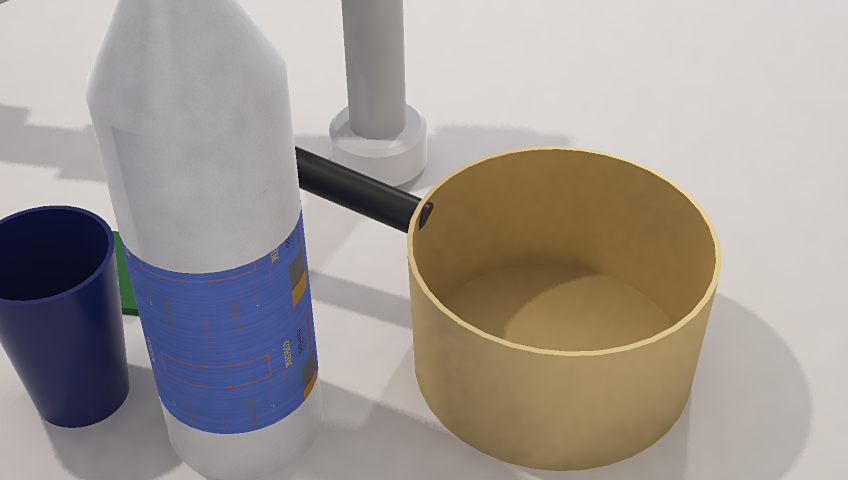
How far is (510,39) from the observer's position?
0.969 m

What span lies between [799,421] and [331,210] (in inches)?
13.16

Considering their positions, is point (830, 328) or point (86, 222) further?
point (830, 328)

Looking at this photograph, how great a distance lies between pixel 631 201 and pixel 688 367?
4.66 inches

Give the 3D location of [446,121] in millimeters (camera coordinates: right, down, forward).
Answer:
(17, -89, 885)

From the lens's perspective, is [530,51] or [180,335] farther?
[530,51]

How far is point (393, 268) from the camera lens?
0.765m

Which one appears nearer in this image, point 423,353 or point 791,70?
point 423,353

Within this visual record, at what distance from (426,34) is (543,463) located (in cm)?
45.0

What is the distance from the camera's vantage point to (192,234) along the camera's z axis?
0.521 meters

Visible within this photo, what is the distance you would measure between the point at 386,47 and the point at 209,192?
0.934ft

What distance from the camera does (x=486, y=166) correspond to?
69.8cm

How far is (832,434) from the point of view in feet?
2.163

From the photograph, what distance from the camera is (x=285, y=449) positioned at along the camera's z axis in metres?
0.637

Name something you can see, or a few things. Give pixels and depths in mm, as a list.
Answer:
- cup (67, 326): 607 mm

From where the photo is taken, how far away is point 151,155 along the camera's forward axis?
0.494 m

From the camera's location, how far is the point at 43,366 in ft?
2.053

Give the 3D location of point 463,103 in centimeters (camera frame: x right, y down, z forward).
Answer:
(3.0, -10.5, 90.2)
